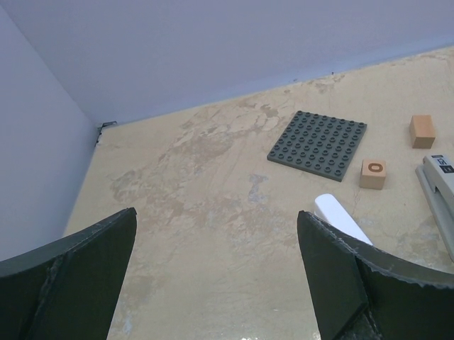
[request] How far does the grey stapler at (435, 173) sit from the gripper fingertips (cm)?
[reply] 33.9 cm
